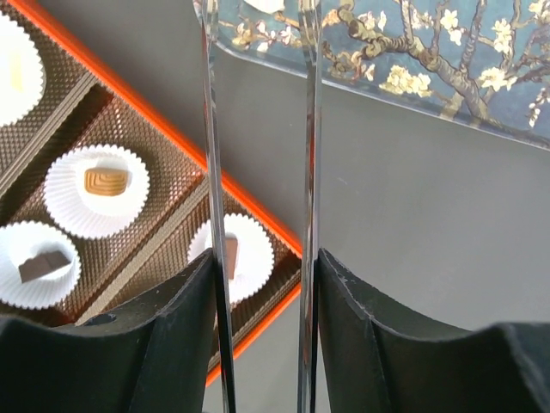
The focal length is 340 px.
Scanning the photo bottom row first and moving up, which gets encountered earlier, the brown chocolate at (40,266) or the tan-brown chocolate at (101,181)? the brown chocolate
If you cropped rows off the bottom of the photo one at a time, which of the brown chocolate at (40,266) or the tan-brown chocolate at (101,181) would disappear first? the brown chocolate
